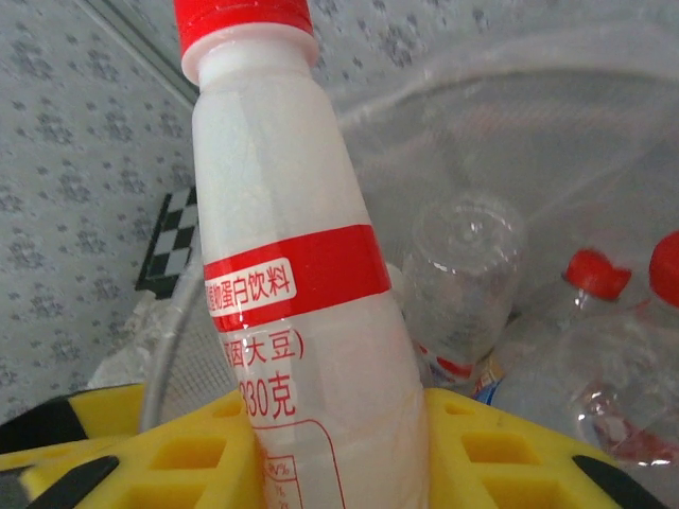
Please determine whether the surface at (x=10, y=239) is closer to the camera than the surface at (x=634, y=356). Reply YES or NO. NO
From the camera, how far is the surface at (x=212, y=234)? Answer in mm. 80 millimeters
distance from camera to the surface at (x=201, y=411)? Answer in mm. 80 millimeters
